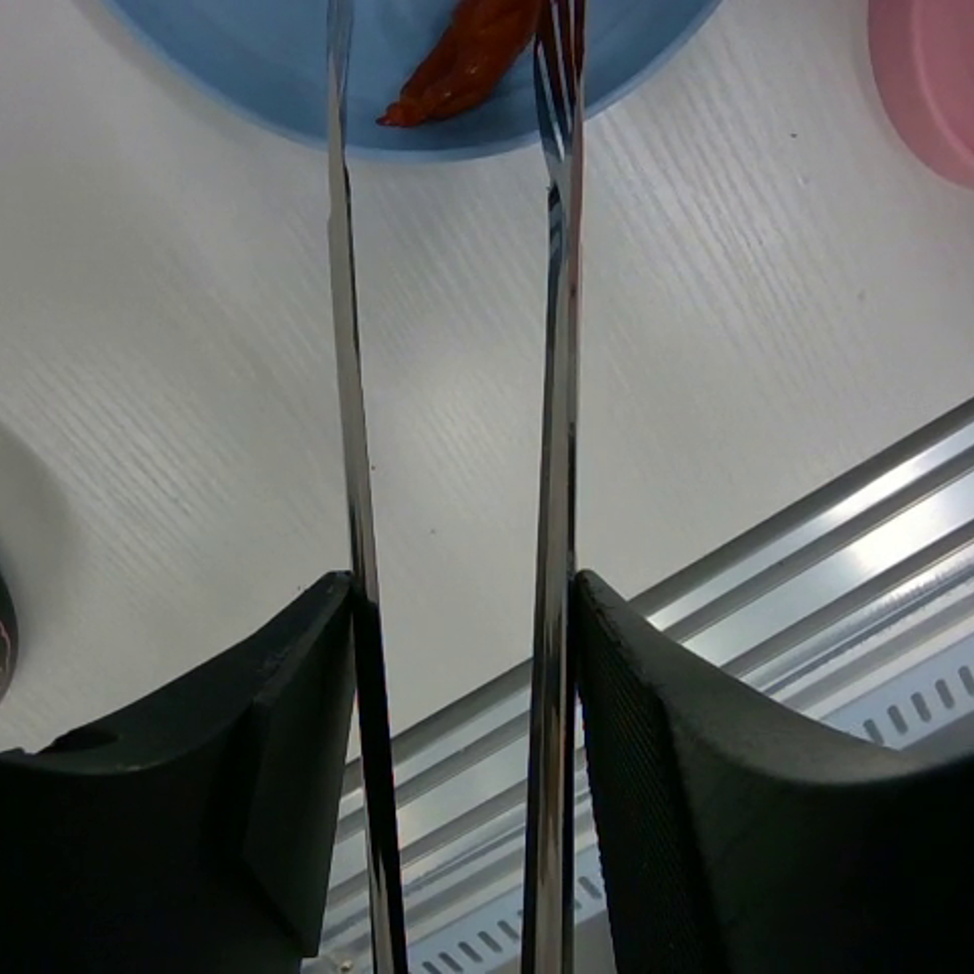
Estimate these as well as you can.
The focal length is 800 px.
how much further forward from fingertips to the red-brown food strip at (x=455, y=63)
Give it in inches. Answer: ~5.5 inches
Are you pointing at the red-brown food strip at (x=455, y=63) closely enough that the miss is under 1 inch? Answer: no
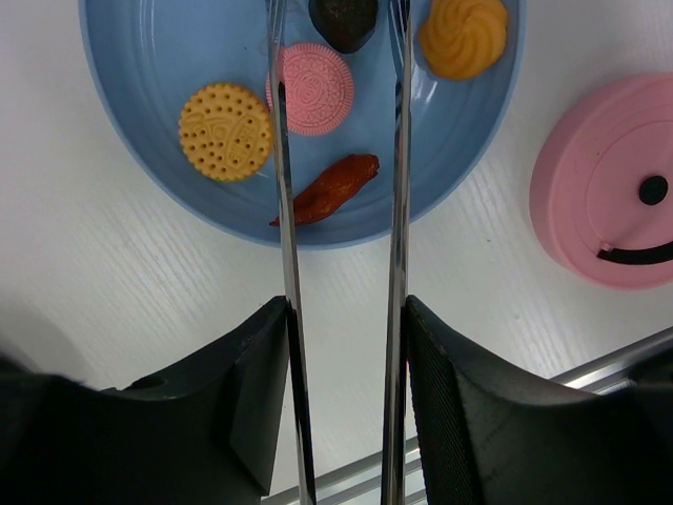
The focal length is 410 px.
how much further forward from fingertips to the plated food at (x=312, y=88)
Give it in inches. Answer: ~4.5 inches
Are you pointing at the blue plate at (x=137, y=53) closely enough that the miss is under 2 inches? Answer: no
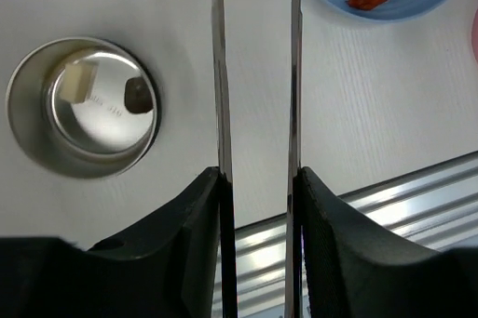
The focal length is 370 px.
how much further forward from fingertips to the pot at (x=24, y=124)
Give it in inches. Answer: ~4.4 inches
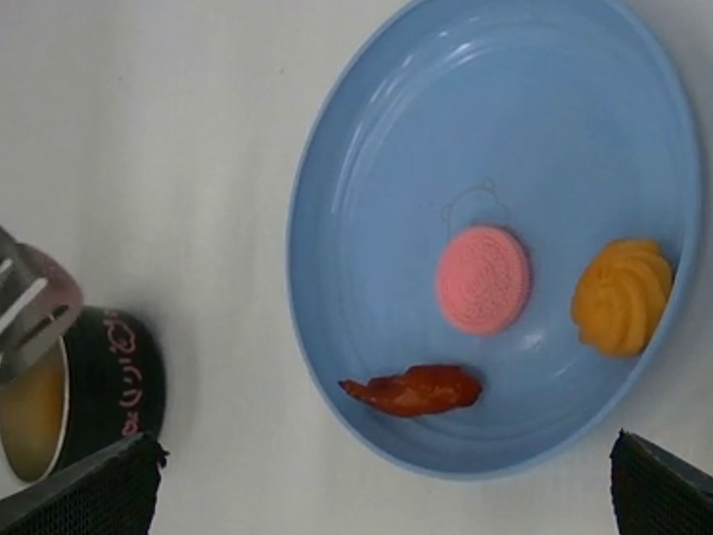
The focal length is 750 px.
how much further forward from fingertips to the red-brown strip at (x=414, y=390)
Give it in inches. Answer: ~4.1 inches
